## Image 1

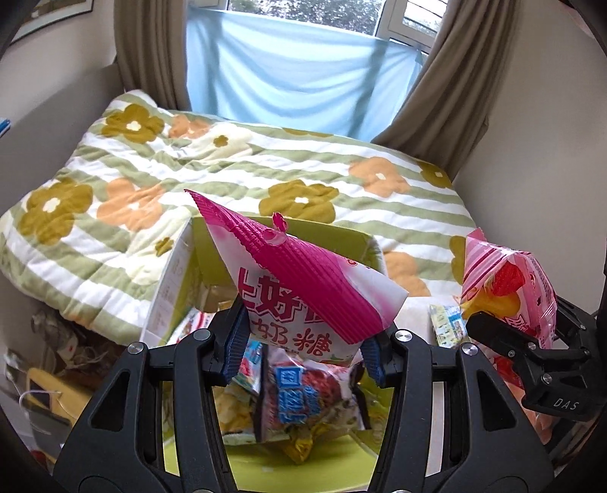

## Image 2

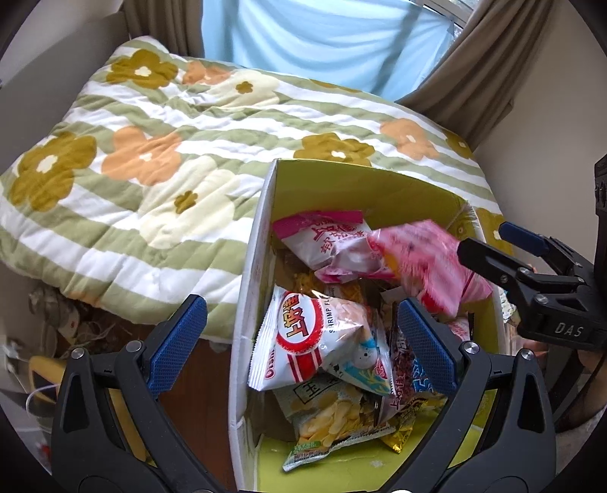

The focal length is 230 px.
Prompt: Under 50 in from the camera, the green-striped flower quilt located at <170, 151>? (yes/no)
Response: Yes

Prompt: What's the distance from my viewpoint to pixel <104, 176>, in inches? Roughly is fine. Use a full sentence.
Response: The z-distance from the camera to pixel <104, 176> is 19 in.

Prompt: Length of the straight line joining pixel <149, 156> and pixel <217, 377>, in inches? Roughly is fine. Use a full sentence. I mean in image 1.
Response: The distance from pixel <149, 156> to pixel <217, 377> is 42 in.

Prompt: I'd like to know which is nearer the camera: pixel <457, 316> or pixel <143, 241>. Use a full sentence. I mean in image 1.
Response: Of the two, pixel <457, 316> and pixel <143, 241>, the one nearest the camera is pixel <457, 316>.

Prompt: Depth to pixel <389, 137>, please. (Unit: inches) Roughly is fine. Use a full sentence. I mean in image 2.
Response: In camera coordinates, pixel <389, 137> has a depth of 35 in.

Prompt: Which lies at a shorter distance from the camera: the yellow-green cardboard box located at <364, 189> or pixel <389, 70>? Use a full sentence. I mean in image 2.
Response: Depth-wise, of the yellow-green cardboard box located at <364, 189> and pixel <389, 70>, the nearer is the yellow-green cardboard box located at <364, 189>.

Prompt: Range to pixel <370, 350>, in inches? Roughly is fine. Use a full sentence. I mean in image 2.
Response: In camera coordinates, pixel <370, 350> has a depth of 7 in.

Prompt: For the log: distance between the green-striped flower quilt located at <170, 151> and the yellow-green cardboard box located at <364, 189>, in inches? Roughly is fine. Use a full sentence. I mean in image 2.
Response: The 3D distance between the green-striped flower quilt located at <170, 151> and the yellow-green cardboard box located at <364, 189> comes to 25 in.

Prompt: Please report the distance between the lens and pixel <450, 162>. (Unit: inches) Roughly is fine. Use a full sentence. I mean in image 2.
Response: The scene depth at pixel <450, 162> is 37 in.

